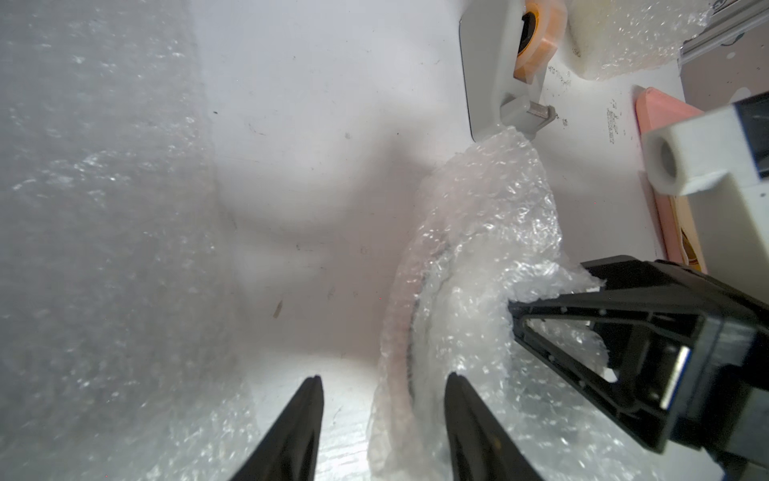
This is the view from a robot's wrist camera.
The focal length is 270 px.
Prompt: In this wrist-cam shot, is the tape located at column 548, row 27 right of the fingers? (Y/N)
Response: Y

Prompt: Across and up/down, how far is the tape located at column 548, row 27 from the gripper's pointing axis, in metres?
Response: It's 0.115 m right and 0.124 m up in the gripper's frame.

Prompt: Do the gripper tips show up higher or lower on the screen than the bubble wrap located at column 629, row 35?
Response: In the 2D image, the gripper tips appear lower than the bubble wrap located at column 629, row 35.

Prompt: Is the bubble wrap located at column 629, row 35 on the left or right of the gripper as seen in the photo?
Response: For the bubble wrap located at column 629, row 35, it's right.

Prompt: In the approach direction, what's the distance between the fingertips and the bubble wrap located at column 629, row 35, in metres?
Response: About 0.244 m.

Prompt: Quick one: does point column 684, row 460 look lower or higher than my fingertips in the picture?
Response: Point column 684, row 460 is lower in the picture.

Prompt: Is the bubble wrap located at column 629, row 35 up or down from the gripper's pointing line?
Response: Go up.

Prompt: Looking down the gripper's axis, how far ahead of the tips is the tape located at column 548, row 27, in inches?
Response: The tape located at column 548, row 27: 6.5 in.

